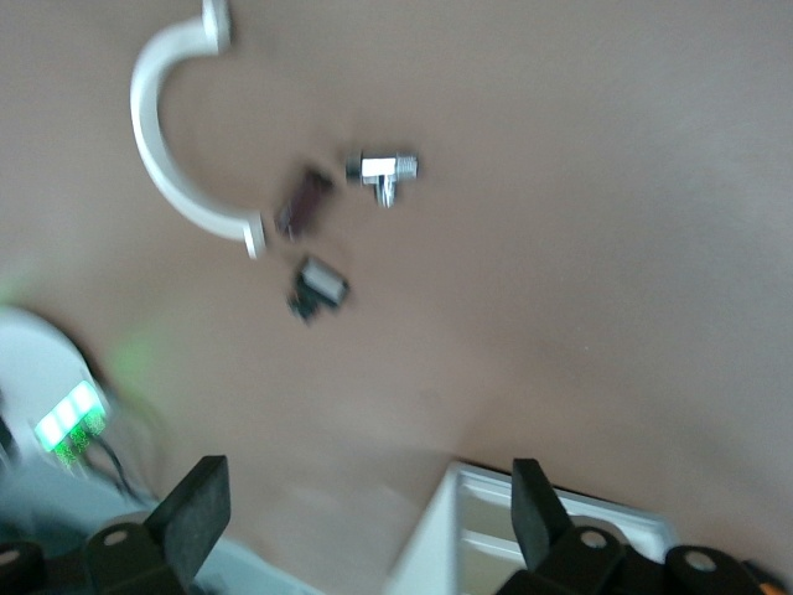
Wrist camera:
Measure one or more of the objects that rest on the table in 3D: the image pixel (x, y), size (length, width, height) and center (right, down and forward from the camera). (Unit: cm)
- silver metal tee fitting: [383, 172]; [5.6, 4.1, 2.0]; [-1.1, -9.7, 39.5] cm

